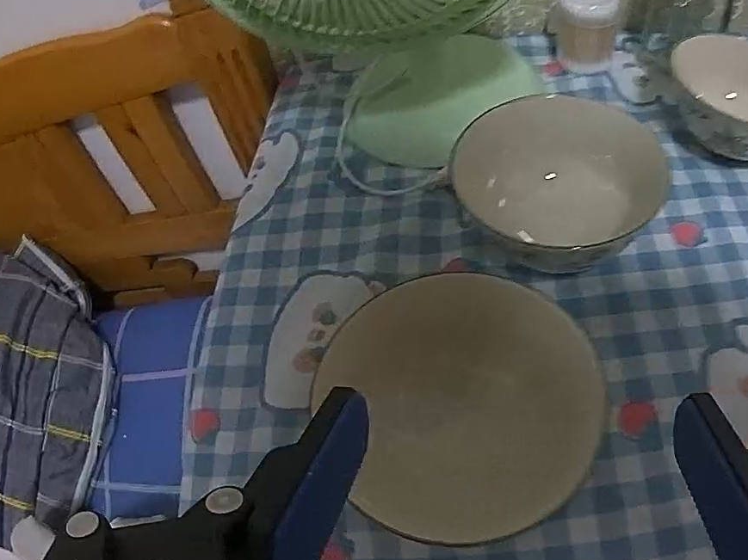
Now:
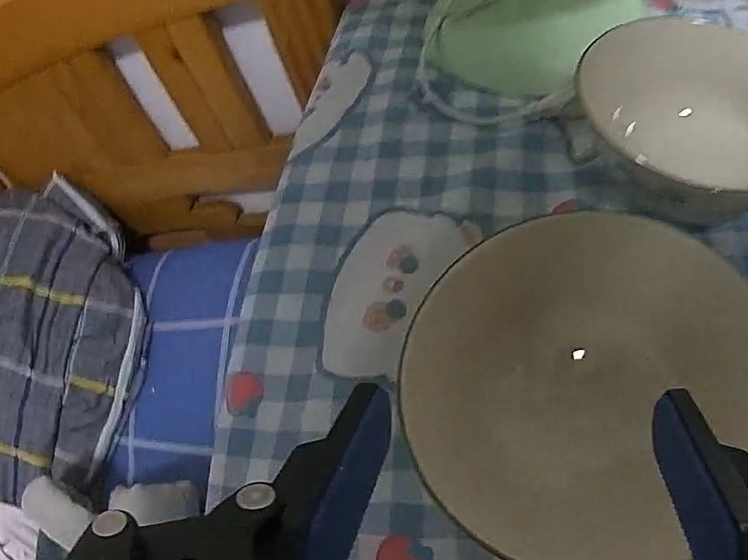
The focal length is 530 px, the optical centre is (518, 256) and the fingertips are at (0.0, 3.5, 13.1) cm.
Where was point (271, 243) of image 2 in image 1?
[221, 303]
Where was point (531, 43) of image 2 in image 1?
[431, 119]
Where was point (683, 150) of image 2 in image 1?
[547, 210]
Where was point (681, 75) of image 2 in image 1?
[544, 146]
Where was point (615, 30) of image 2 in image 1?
[487, 114]
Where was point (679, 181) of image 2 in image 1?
[530, 243]
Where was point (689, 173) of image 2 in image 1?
[540, 235]
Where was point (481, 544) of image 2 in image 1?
[396, 532]
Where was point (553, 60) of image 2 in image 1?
[447, 136]
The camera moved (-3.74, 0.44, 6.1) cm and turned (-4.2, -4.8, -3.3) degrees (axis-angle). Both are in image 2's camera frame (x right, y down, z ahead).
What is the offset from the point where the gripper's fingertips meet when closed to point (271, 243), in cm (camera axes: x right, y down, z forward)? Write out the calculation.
Same point in image 1: (221, 303)
Lens distortion: too large to triangulate
Depth by eye ~ 27.7 cm
Right of the camera ~ -14.0 cm
Down from the camera ~ -0.7 cm
From the fingertips = (right, down, depth) - fingertips = (-14.0, -0.7, 27.7) - (0.0, 3.5, 13.1) = (-14.0, -4.2, 14.6) cm
Is that point where the fingertips would close? no
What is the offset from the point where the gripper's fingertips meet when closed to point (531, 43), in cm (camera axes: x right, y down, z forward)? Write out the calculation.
Same point in image 1: (431, 119)
Lens distortion: too large to triangulate
Depth by eye ~ 33.3 cm
Right of the camera ~ 0.8 cm
Down from the camera ~ -14.2 cm
From the fingertips = (right, down, depth) - fingertips = (0.8, -14.2, 33.3) - (0.0, 3.5, 13.1) = (0.8, -17.7, 20.2) cm
Is that point where the fingertips would close? no
